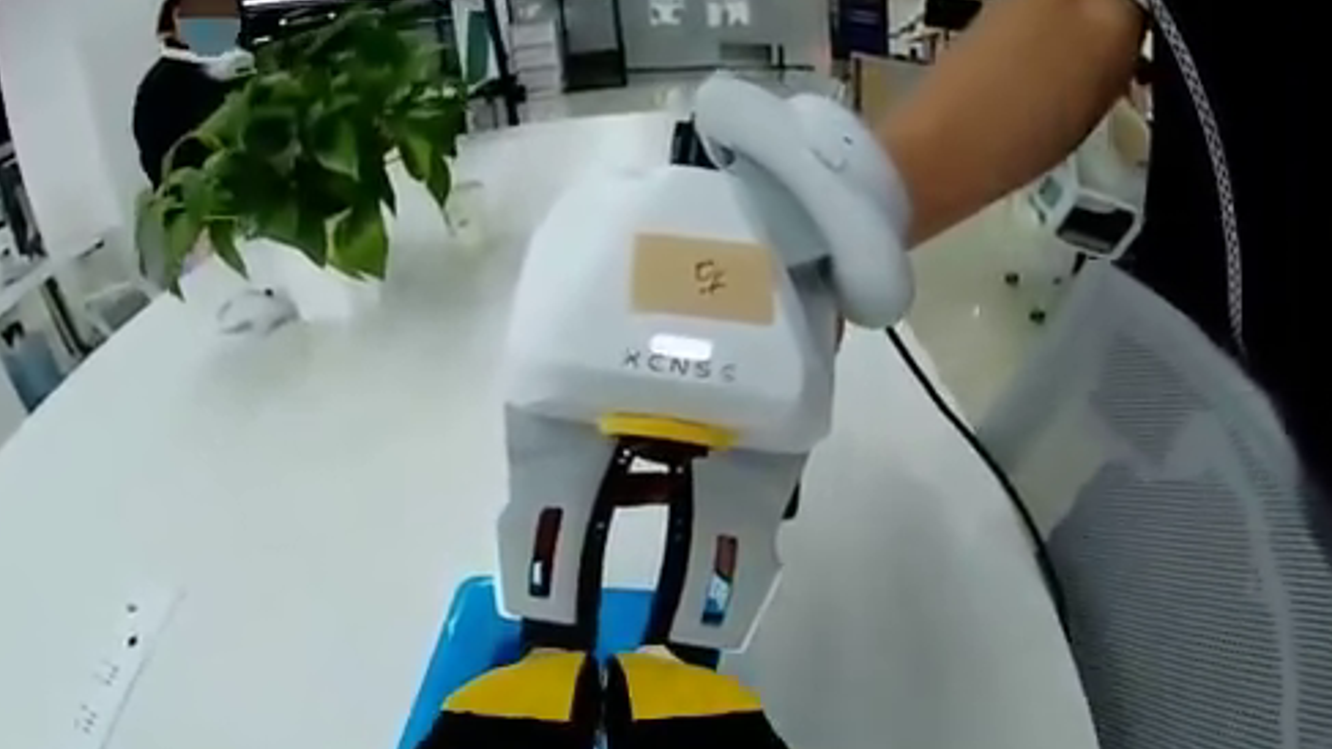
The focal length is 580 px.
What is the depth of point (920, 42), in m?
3.74
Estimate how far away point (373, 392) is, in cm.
49.9
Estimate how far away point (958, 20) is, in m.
3.20
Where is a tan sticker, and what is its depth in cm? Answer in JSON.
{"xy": [685, 274], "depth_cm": 10.1}
